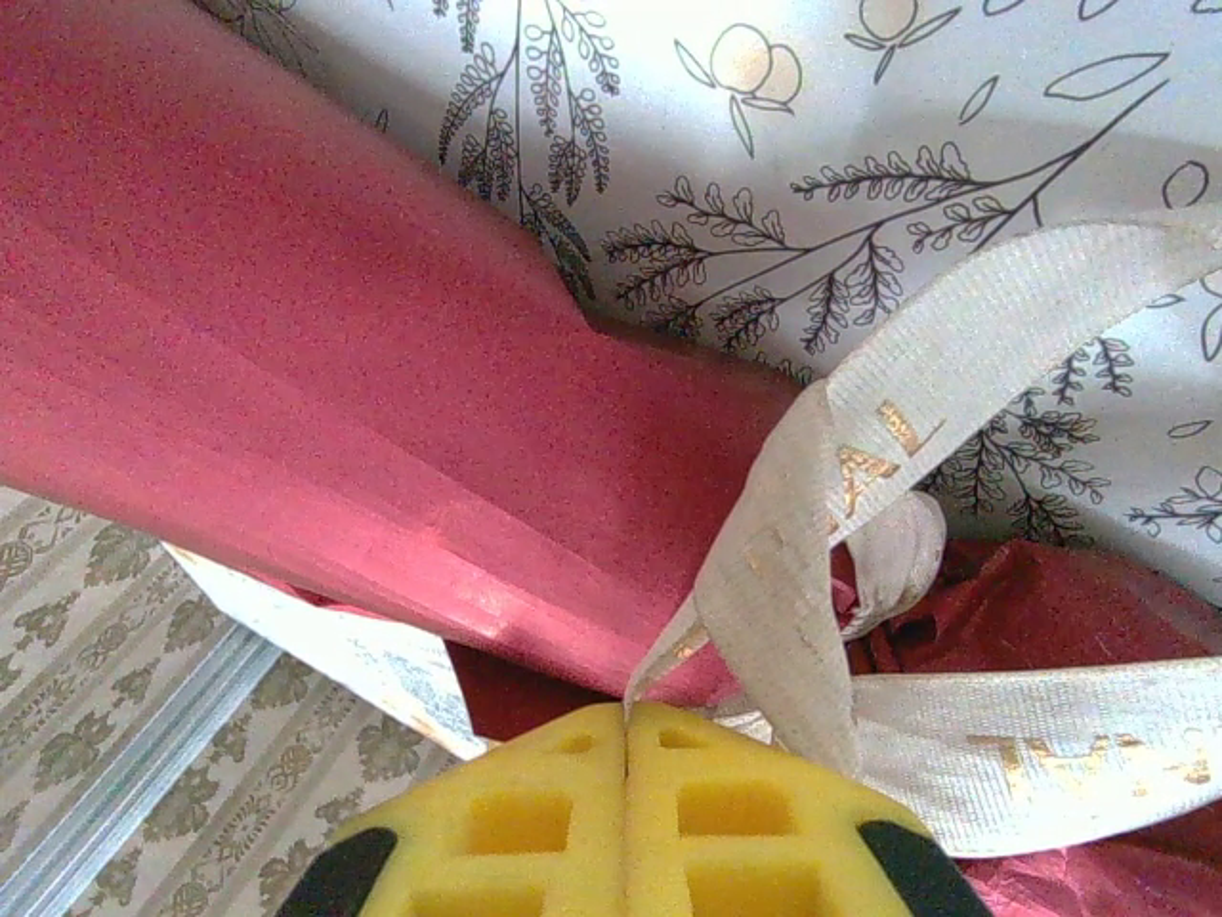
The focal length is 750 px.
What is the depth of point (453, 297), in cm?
10.4
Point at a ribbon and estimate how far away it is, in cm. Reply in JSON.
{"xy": [898, 409], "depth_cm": 9.8}
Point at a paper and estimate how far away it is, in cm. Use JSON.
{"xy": [287, 365], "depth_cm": 9.6}
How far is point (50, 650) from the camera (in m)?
0.559
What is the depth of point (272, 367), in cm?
9.6
